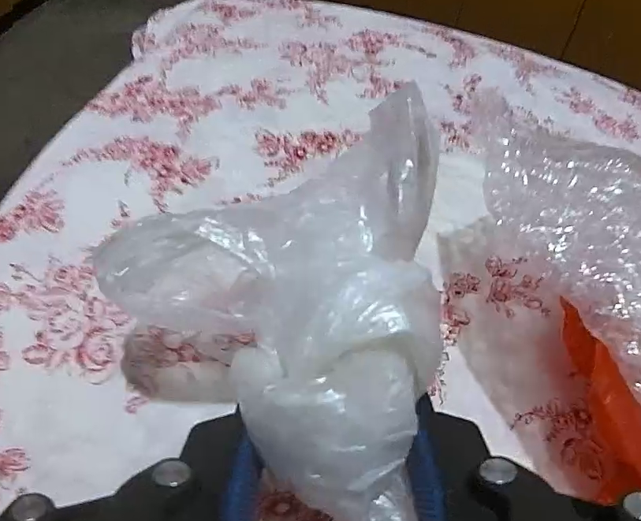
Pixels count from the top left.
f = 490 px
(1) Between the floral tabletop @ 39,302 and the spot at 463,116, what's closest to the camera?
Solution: floral tabletop @ 39,302
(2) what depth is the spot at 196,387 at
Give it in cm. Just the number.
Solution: 14.0
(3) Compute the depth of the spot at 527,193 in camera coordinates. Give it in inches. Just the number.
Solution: 4.9
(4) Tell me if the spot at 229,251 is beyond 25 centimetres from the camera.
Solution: No
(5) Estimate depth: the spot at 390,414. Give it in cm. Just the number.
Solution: 9.2
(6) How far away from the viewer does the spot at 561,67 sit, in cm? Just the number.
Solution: 32.2
